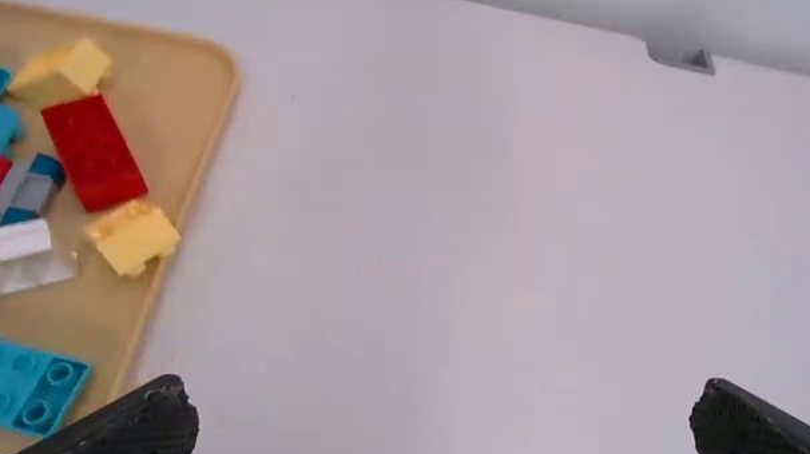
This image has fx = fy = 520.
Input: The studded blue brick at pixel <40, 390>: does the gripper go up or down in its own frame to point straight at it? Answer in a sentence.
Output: In gripper coordinates, pointing straight at the studded blue brick at pixel <40, 390> requires the gripper to move down.
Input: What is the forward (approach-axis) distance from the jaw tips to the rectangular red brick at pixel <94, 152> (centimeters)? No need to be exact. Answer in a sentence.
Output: The forward offset of the rectangular red brick at pixel <94, 152> from the gripper's fingertips along the gripper's axis is 20 centimeters.
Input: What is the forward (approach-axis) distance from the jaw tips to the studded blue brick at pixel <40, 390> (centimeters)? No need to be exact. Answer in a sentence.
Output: The forward offset of the studded blue brick at pixel <40, 390> from the gripper's fingertips along the gripper's axis is 9 centimeters.
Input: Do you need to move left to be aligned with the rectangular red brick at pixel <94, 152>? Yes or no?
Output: yes
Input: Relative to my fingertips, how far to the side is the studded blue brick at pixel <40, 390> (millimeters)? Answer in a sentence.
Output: The arm's lateral step to align the jaws with the studded blue brick at pixel <40, 390> is 168 millimeters left.
